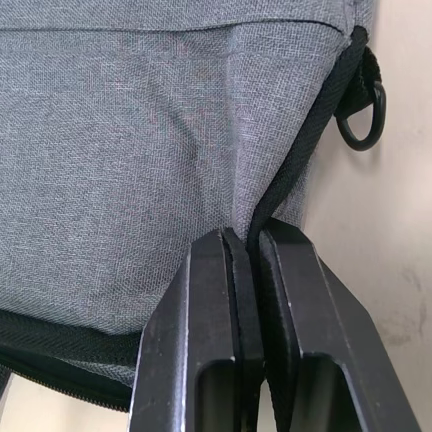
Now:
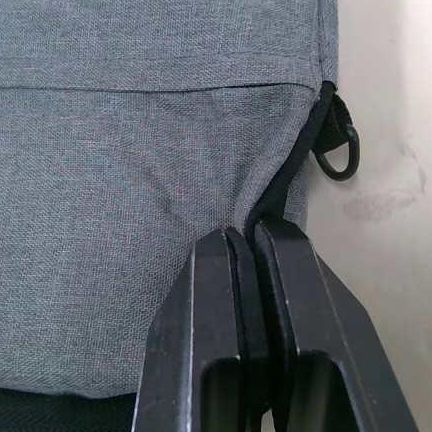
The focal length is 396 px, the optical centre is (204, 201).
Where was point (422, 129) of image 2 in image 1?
[428, 238]
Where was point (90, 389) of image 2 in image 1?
moved
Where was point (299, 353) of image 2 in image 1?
on the gripper
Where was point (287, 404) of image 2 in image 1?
on the gripper
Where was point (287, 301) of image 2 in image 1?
on the gripper
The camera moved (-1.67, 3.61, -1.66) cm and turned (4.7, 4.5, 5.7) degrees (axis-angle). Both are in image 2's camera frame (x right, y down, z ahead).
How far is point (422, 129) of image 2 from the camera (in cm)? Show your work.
In image 1: (428, 238)
Lens distortion: small
With the camera's turn undone = (428, 238) rotated by (-4.7, -4.5, -5.7) degrees = (394, 249)
Disparity in y = 249 - 129 = 120 px
Pixels from centre = 249 - 201 = 48 px
Depth = (focal length * move down - pixels from centre * move ahead) / disparity = (396 * 3.61 - 48 * (-1.66)) / 120 = (1429.56 - (-79.68)) / 120 = 1509.24 / 120 = 12.6 cm
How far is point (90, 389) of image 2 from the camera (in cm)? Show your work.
In image 1: it moved, so can't triangulate
Depth: about 8.8 cm
